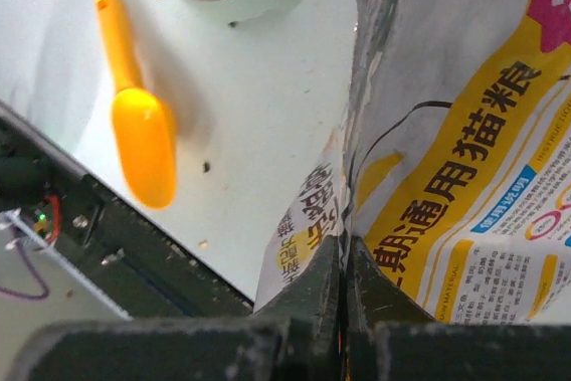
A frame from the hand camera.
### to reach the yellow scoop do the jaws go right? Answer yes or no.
no

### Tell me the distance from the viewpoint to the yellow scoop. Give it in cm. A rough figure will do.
42

